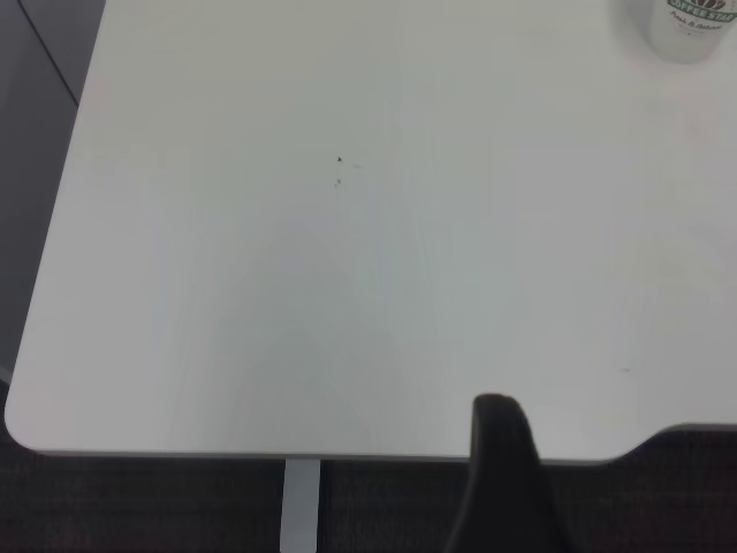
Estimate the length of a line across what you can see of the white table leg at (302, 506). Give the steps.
True size ≈ 6.1 cm
Opposite edges: (282, 505), (318, 507)
Apparent size = √((318 - 282)² + (507 - 505)²) = 36 px
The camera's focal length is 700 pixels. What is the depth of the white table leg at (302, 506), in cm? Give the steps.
Depth = focal length × true size / apparent size = 700 × 6.1 / 36 = 118.6 cm
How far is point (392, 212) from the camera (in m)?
0.549
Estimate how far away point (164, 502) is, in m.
1.229
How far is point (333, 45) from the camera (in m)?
0.625
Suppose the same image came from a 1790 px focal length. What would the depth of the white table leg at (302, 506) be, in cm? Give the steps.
Depth = focal length × true size / apparent size = 1790 × 6.1 / 36 = 303.3 cm
